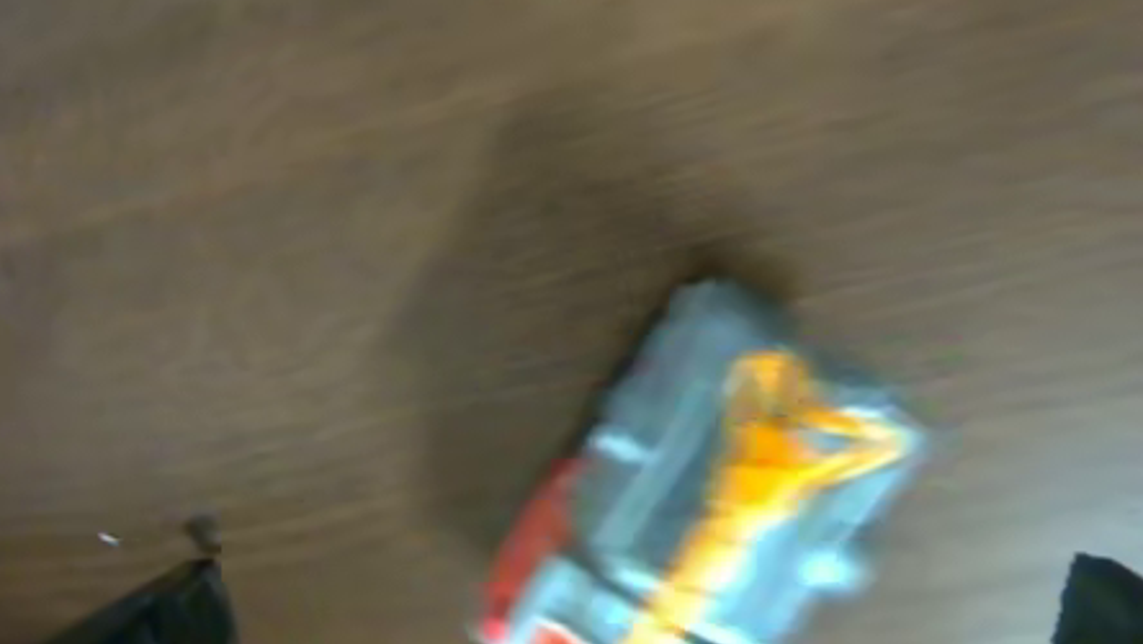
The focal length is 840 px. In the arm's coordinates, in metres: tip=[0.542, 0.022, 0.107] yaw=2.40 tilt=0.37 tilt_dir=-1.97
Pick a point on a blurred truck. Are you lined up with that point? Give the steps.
Blurred truck: pixel (698, 521)
Where the gripper would land: (671, 457)
Error right in the picture ~ 0.005 m
Error up in the picture ~ -0.012 m
Picture right, in the arm's axes = (cos(yaw), sin(yaw)) = (cos(2.40), sin(2.40)) = (-0.737, 0.675)
Picture up, in the arm's axes = (-sin(yaw), cos(yaw)) = (-0.675, -0.737)
Move = error right * picture right + error up * picture up = 0.005 * (-0.737, 0.675) + (-0.012) * (-0.675, -0.737) = (0.004, 0.012) m
New position = tip + move = (0.542, 0.022) + (0.004, 0.012) = (0.546, 0.034) m
Length of the move = sqrt(0.004**2 + 0.012**2) = 0.013 m
Lined up (within 0.02 m)? 0.013 < 0.02, so yes
